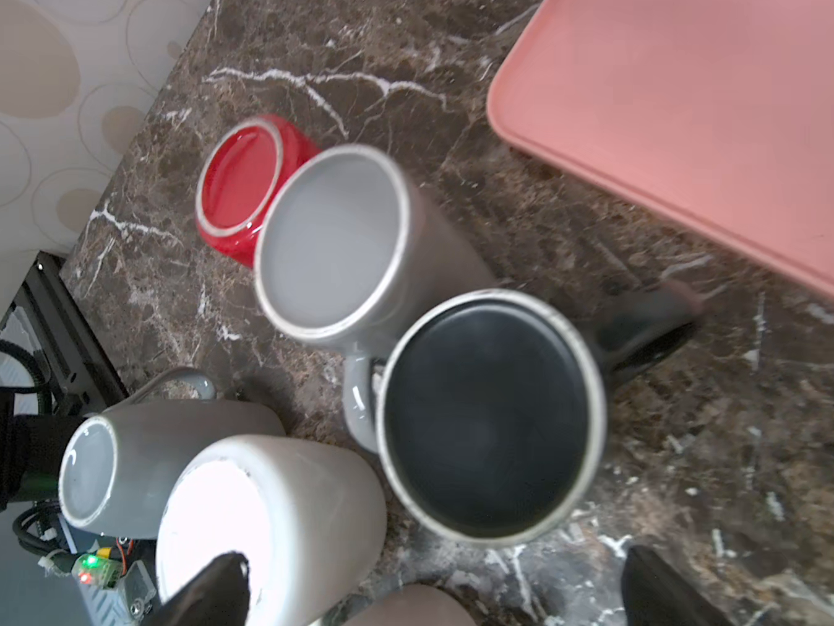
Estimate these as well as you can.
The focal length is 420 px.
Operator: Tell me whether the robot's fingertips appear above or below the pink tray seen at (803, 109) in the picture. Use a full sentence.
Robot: In the picture, the robot's fingertips are below the pink tray seen at (803, 109).
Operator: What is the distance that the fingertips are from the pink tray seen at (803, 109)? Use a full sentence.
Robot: The distance separating the pink tray from the fingertips is 0.254 m.
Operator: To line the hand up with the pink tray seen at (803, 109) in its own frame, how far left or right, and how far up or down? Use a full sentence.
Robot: Aligning the claw with the pink tray seen at (803, 109) in the gripper's own frame takes 0.179 m right and 0.088 m up.
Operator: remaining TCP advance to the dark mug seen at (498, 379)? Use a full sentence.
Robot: In the gripper's forward direction, the gap from the tips to the dark mug measures 0.056 m.
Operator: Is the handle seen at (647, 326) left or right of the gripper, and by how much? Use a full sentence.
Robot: Laterally, the handle seen at (647, 326) lies away from the gripper tips by 0.072 m right.
